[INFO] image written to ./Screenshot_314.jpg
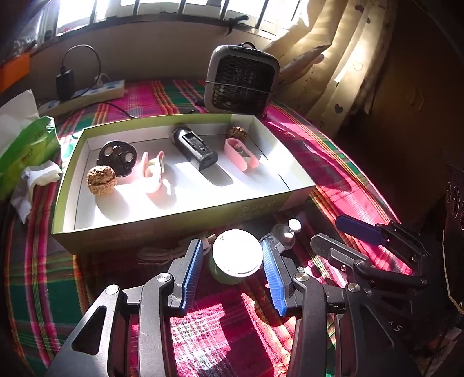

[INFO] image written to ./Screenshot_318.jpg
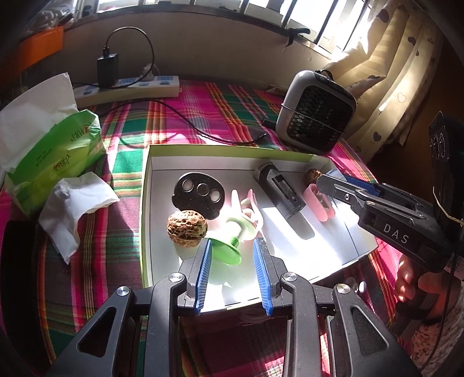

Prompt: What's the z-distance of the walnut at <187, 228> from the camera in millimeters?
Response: About 124 millimeters

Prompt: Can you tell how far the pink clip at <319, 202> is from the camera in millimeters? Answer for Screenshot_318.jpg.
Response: About 193 millimeters

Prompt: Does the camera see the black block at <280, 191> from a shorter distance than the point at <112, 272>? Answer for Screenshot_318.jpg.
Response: No

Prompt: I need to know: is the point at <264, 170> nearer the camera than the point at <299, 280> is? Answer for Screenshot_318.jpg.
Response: No

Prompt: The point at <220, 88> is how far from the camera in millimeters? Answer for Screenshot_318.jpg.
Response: About 382 millimeters

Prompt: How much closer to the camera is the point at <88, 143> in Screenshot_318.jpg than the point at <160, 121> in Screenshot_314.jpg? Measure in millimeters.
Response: 59 millimeters

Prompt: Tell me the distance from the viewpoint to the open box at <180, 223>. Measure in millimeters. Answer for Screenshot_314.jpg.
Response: About 123 millimeters

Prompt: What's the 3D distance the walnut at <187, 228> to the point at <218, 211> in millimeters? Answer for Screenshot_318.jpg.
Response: About 42 millimeters

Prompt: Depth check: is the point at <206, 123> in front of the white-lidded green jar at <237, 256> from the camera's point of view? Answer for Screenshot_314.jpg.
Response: No

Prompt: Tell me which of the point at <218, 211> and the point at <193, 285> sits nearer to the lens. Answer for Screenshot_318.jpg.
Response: The point at <193, 285>

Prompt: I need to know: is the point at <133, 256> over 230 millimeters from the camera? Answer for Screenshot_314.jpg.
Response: No

